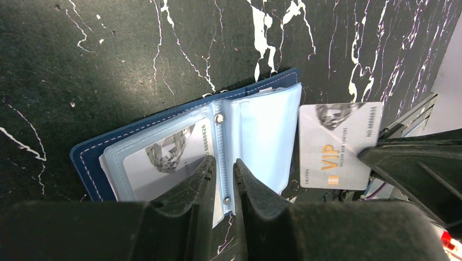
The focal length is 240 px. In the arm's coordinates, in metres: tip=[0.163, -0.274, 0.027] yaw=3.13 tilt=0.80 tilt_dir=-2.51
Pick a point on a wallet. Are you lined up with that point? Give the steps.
Wallet: pixel (235, 125)
Going straight down, the gripper lands at: (217, 157)
Error right in the image: about 0.009 m
Error up in the image: about 0.022 m
Image right, in the arm's axes = (cos(yaw), sin(yaw)) = (cos(3.13), sin(3.13)) = (-1.000, 0.012)
Image up, in the arm's axes = (-sin(yaw), cos(yaw)) = (-0.012, -1.000)
Move = error right * image right + error up * image up = 0.009 * (-1.000, 0.012) + 0.022 * (-0.012, -1.000) = (-0.009, -0.022) m
New position = tip + move = (0.163, -0.274) + (-0.009, -0.022) = (0.154, -0.296) m
Distance to move = sqrt((-0.009)^2 + (-0.022)^2) = 0.024 m
Lined up (within 0.02 m)? 0.024 >= 0.02, so no
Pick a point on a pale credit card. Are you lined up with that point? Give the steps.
Pale credit card: pixel (339, 126)
Going straight down, the gripper lands at: (217, 157)
Error right in the image: about 0.083 m
Error up in the image: about 0.012 m
Image right, in the arm's axes = (cos(yaw), sin(yaw)) = (cos(3.13), sin(3.13)) = (-1.000, 0.012)
Image up, in the arm's axes = (-sin(yaw), cos(yaw)) = (-0.012, -1.000)
Move = error right * image right + error up * image up = 0.083 * (-1.000, 0.012) + 0.012 * (-0.012, -1.000) = (-0.083, -0.011) m
New position = tip + move = (0.163, -0.274) + (-0.083, -0.011) = (0.080, -0.285) m
Distance to move = sqrt((-0.083)^2 + (-0.011)^2) = 0.084 m
Lined up (within 0.02 m)? 0.084 >= 0.02, so no
